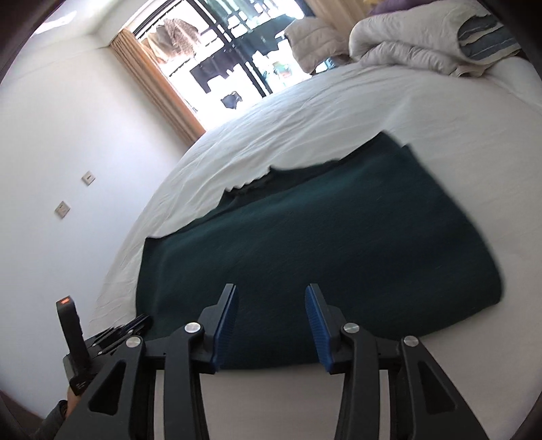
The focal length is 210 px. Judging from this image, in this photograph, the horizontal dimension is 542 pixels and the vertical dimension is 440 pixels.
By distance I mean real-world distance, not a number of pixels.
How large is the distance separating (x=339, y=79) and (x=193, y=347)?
3.507 ft

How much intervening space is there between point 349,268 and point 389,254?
0.038 metres

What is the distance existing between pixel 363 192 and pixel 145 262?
1.286 ft

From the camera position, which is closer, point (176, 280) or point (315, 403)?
point (315, 403)

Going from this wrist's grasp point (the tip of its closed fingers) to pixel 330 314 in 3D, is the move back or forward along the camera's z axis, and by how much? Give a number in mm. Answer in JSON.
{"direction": "back", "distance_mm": 43}

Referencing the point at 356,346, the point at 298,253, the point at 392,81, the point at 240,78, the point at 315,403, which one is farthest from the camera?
the point at 240,78

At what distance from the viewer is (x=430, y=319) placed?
0.110 m

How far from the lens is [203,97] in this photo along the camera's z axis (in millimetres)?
2954

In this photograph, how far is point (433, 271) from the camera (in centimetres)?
12.8

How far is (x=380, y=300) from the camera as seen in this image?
14.1 cm

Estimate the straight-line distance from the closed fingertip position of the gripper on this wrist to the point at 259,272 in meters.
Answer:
0.087

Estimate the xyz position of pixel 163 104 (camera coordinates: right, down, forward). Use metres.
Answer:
(-1.229, -1.498, 1.796)

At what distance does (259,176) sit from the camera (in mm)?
396

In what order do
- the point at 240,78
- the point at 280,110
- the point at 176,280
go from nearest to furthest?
the point at 176,280 → the point at 280,110 → the point at 240,78

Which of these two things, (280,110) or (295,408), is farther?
(280,110)

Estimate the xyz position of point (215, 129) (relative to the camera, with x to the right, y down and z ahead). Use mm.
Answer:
(-360, -684, 1187)

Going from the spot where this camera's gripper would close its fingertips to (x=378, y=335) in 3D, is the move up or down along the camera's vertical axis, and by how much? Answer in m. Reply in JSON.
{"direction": "down", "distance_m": 0.038}

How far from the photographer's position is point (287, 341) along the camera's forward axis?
15.6cm

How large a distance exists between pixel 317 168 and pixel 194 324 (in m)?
0.276

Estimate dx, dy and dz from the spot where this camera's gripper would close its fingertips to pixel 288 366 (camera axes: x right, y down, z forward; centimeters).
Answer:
(1.3, 7.5, 2.2)

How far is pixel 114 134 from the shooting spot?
1.292 m

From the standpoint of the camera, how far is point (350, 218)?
20.4 centimetres

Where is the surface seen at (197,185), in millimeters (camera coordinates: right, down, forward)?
(-206, -138, 549)

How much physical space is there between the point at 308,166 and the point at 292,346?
0.917 ft

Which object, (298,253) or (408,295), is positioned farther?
(298,253)

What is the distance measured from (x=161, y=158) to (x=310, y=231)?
83.84 inches

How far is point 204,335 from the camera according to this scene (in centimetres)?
7.4
